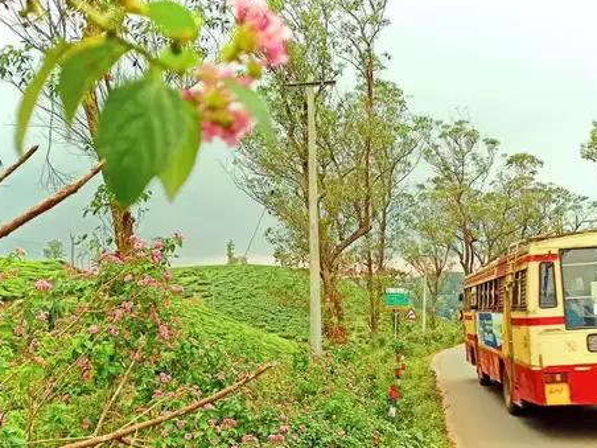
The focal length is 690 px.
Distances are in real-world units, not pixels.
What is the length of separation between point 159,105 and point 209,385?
571 cm

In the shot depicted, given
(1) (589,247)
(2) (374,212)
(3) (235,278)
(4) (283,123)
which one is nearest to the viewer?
(1) (589,247)

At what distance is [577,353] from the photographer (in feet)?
29.7

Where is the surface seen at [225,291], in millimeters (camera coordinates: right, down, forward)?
(-5402, 4958, 50941)

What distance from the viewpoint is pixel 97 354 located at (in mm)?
5062

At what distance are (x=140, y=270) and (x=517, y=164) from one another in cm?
3675

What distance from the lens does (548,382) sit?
9008 mm

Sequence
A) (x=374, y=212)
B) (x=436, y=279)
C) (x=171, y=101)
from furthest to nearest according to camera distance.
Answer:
(x=436, y=279), (x=374, y=212), (x=171, y=101)

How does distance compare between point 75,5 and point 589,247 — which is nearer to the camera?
point 75,5

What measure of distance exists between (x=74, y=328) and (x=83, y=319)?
0.13 metres

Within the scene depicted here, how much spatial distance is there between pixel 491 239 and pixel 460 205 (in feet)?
10.1

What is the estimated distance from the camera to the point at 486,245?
3969 cm

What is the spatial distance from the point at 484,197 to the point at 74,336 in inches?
1410

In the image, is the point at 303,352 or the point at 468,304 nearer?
the point at 303,352

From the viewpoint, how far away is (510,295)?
35.1 ft

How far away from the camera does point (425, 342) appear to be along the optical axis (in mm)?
33974

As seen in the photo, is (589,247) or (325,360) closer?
(589,247)

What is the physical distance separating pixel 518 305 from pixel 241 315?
3528 cm

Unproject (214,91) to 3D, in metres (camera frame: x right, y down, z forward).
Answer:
(-0.05, -0.07, 0.37)

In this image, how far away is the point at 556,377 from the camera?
29.6 ft

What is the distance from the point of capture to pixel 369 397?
11.1m

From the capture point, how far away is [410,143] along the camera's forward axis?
22.5 meters

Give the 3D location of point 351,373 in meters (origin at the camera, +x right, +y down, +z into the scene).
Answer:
(0.92, 2.55, 11.80)
